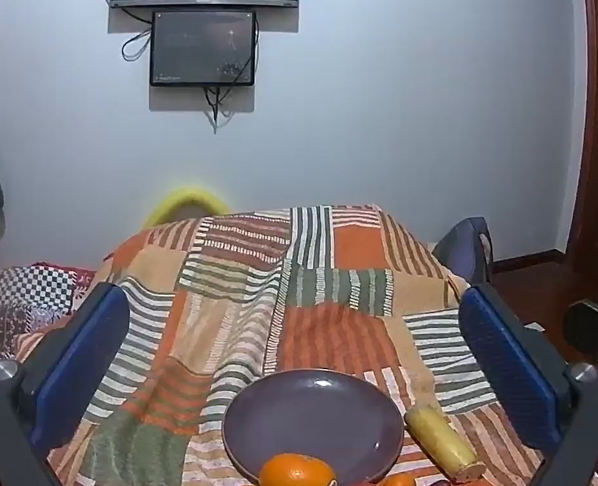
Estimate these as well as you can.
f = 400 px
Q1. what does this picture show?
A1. it's a gripper's view of a dark plate and an orange fruit on a colorful patchwork cloth, with a screen on the wall behind.

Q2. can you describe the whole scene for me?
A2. a dark plate sits on a patchwork cloth with stripes in orange, green, brown and white, with an orange fruit and a yellowish cylinder-shaped thing close by. two blue gripper fingers reach in from the sides. behind it all is a plain pale wall with a dark screen and some dangling cables.

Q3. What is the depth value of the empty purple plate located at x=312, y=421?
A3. 42.7 centimetres

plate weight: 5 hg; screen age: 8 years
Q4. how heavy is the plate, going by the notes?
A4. the plate weighs 5 hg.

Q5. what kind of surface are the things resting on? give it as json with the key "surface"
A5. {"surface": "patchwork cloth"}

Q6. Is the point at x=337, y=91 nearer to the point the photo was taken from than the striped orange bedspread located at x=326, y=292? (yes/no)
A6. No

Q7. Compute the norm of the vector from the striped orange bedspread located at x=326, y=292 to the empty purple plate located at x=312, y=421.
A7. 30.8 centimetres

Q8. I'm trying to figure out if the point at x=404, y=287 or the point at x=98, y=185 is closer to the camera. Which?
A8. The point at x=404, y=287

